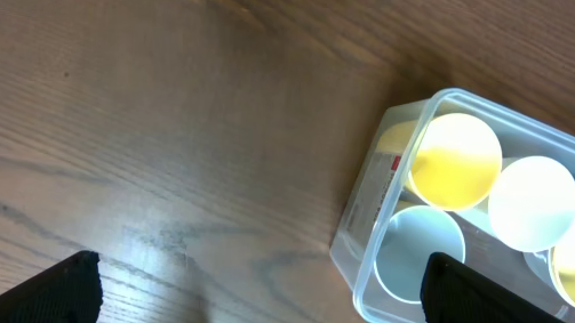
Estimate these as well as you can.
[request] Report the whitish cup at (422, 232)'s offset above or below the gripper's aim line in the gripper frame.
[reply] down: 11.8 cm
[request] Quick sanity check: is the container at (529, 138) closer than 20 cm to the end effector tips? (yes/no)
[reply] no
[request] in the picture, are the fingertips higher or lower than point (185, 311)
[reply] higher
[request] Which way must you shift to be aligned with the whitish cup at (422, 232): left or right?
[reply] right
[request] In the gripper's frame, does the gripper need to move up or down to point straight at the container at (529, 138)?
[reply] down
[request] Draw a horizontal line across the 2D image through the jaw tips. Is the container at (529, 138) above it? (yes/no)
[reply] yes
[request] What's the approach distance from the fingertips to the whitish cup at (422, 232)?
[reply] about 15.6 cm
